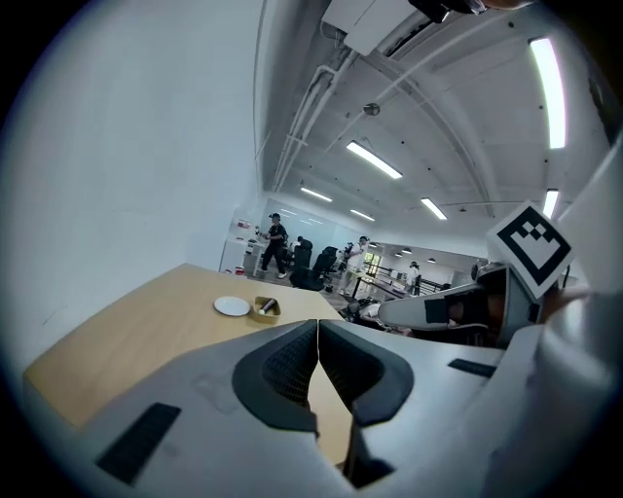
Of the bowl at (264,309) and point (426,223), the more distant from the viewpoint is point (426,223).
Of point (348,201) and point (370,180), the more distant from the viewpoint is point (348,201).
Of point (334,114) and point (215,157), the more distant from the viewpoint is point (334,114).
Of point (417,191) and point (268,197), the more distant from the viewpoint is point (268,197).
